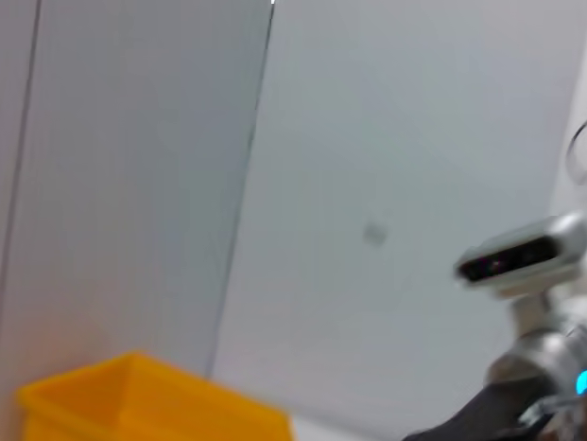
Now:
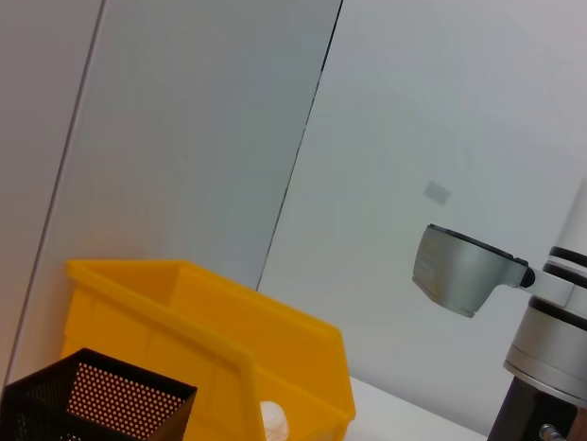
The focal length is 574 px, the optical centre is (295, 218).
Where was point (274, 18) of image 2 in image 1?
[208, 82]
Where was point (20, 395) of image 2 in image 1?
out of view
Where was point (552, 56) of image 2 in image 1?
[482, 74]
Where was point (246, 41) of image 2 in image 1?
[183, 114]
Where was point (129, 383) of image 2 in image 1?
out of view
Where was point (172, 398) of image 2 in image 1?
out of view
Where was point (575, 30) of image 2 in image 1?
[501, 47]
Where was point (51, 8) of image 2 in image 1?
out of view
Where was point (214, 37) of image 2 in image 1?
[150, 126]
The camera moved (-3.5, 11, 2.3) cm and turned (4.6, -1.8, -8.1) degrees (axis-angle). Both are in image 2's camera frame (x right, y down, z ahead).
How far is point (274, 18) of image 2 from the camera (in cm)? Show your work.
In image 1: (208, 82)
Lens distortion: small
With the camera's turn undone = (208, 82) rotated by (-4.6, 1.8, 8.1) degrees = (244, 121)
Shift in y = 121 - 18 = 103 px
Pixels from centre = 121 - 218 = -97 px
Depth = (focal length × move down - pixels from centre × move ahead) / shift = (574 × 11 - (-97) × 2.3) / 103 = (6314 - (-223.1)) / 103 = 6537.1 / 103 = 63.5 cm
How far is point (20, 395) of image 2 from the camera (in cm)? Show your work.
In image 1: out of view, so can't triangulate
Estimated depth ≈ 26.8 cm
